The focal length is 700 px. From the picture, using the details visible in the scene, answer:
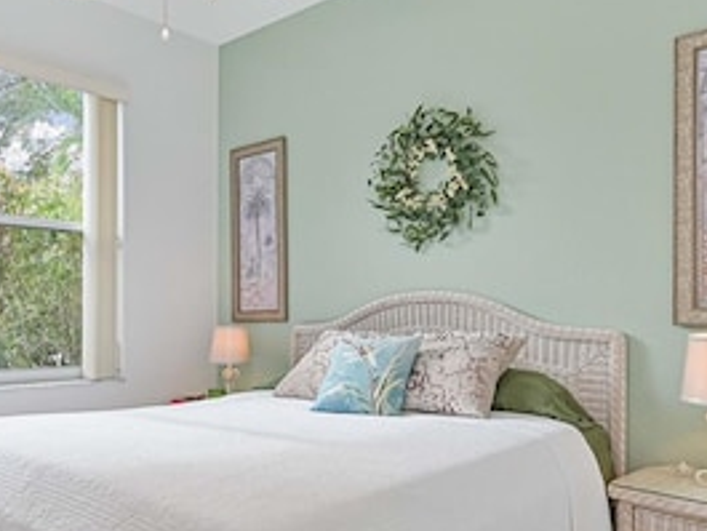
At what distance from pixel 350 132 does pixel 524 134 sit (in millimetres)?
938

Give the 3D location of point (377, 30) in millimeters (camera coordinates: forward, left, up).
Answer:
(3885, -63, 1213)

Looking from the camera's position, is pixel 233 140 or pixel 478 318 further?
pixel 233 140

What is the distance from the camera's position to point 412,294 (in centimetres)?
360

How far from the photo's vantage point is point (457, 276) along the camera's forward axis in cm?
354

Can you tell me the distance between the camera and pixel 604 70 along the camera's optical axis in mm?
3254

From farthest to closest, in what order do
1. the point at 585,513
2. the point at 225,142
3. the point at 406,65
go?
the point at 225,142 → the point at 406,65 → the point at 585,513

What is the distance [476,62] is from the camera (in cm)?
357

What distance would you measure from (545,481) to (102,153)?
2.74m

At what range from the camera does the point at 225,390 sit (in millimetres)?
4044

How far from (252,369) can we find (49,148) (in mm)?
1797

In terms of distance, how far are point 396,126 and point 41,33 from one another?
1.89 metres

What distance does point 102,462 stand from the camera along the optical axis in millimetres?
1687

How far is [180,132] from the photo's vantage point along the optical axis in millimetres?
4259

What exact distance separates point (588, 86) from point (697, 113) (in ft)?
1.41

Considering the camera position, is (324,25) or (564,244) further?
(324,25)

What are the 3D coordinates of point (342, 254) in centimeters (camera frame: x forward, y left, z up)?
(393, 11, 5)

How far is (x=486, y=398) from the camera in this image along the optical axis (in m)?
2.88

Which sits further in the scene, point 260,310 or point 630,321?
point 260,310

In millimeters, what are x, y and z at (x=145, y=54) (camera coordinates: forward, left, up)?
(4032, 1251, 1244)

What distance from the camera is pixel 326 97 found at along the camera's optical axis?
4.05 m

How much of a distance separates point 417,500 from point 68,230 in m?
2.63

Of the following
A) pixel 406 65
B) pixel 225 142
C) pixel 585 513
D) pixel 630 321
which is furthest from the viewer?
pixel 225 142
